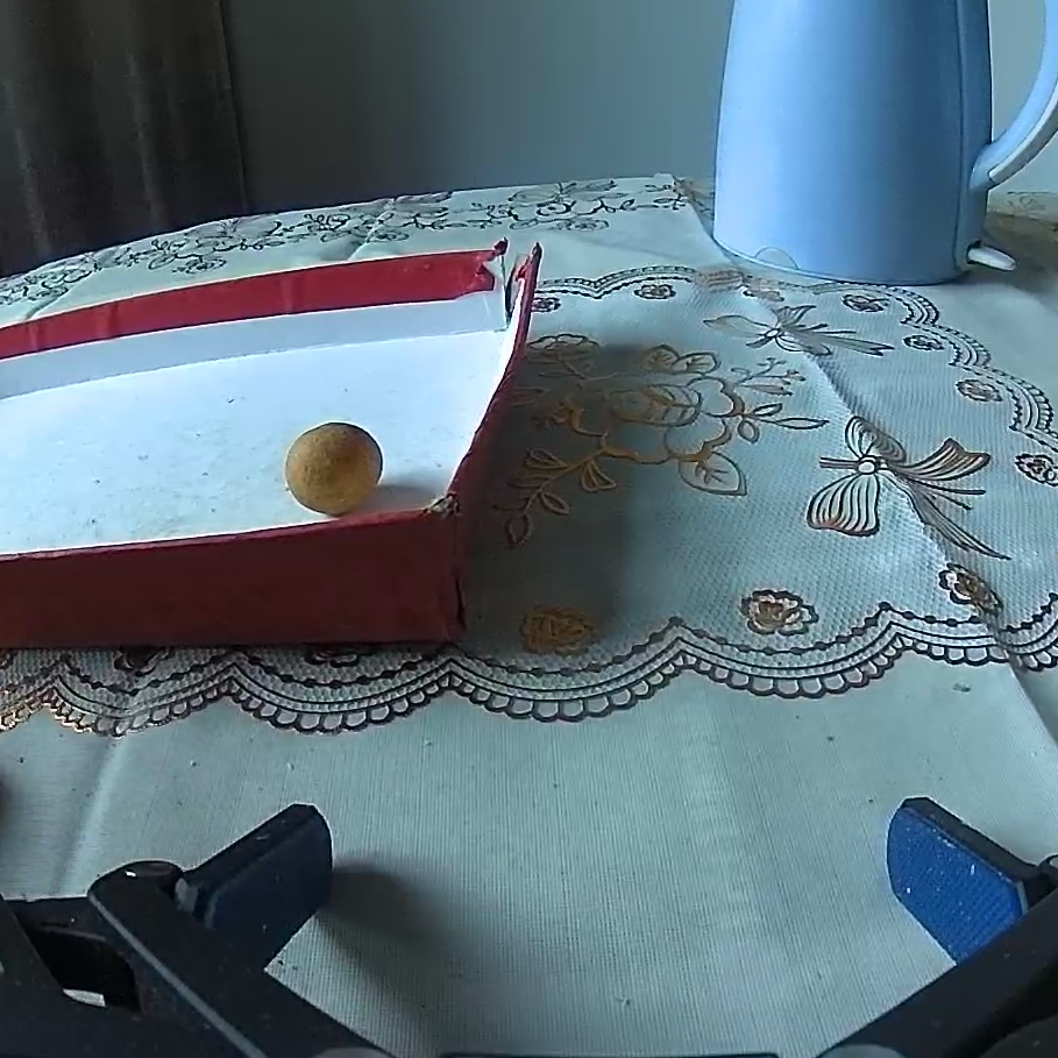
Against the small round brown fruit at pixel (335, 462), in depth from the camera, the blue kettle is farther.
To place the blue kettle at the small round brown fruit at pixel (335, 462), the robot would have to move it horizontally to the left in the image.
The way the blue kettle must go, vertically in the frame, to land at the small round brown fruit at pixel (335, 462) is down.
